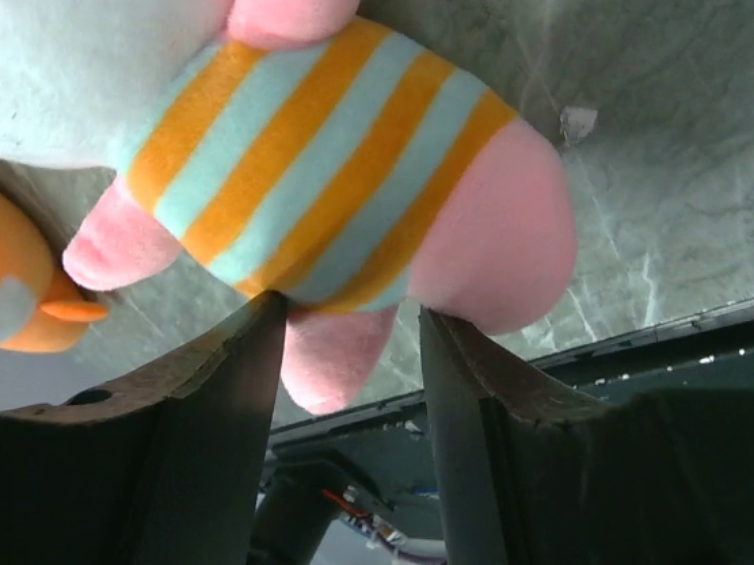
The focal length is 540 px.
If the gripper moved left, as seen from its wrist camera, would that carry it toward the pink toy?
a: yes b: no
a

If the striped belly and the pink toy were swept leftward together in the camera's view, which of the striped belly or the pink toy would be at the back, liable to be bumped from behind?
a: the pink toy b: the striped belly
b

Suppose the gripper picks items starting from the bottom of the frame and working up. Which of the striped belly or the pink toy does it pick second?
a: the striped belly b: the pink toy
b

